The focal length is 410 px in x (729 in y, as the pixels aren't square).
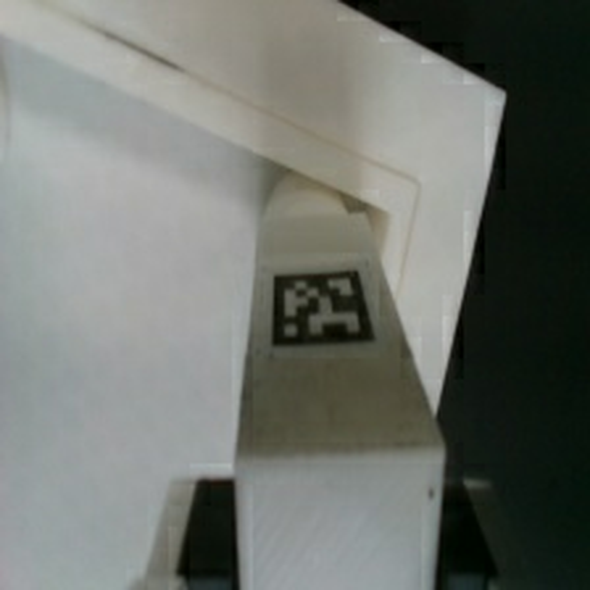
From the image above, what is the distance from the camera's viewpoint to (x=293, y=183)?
0.123 m

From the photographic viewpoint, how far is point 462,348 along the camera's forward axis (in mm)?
171

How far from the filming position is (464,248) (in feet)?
0.438

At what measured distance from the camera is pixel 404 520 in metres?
0.065

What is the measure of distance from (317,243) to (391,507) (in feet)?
0.151

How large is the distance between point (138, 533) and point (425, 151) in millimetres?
139

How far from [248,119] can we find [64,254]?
76mm

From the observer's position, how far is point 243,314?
158 millimetres

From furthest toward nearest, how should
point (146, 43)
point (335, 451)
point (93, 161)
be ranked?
point (93, 161) → point (146, 43) → point (335, 451)

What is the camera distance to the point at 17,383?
0.154m

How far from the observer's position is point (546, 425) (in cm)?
18.3

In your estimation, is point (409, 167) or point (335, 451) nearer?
point (335, 451)

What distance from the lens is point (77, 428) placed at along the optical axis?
159 mm

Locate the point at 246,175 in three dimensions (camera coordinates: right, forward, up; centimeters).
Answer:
(-1.9, 14.8, 2.3)

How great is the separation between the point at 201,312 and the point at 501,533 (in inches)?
4.35

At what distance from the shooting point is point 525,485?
18.8 centimetres

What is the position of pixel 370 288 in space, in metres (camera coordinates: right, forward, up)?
(0.015, 0.090, 0.000)

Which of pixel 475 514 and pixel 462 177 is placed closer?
pixel 475 514

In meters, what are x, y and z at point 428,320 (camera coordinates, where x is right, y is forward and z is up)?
(0.042, 0.137, -0.005)

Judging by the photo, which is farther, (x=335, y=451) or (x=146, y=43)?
(x=146, y=43)

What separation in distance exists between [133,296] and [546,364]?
6.61 inches

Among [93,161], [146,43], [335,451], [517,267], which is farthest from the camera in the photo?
[517,267]

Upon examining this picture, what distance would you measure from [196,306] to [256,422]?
0.095m
